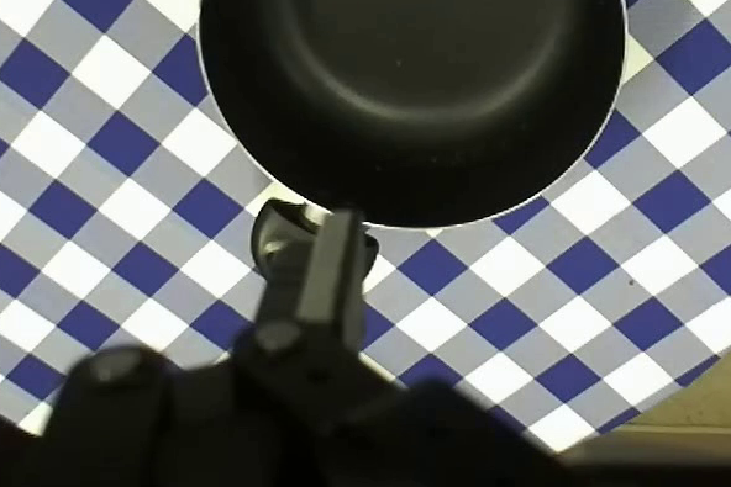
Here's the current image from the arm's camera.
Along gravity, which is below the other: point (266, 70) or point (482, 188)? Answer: Point (266, 70).
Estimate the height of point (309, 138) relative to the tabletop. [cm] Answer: Approx. 4.6 centimeters.
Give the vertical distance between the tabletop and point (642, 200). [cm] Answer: Approx. 0.0 centimeters.
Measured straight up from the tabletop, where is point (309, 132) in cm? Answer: Approx. 4.1 centimeters.
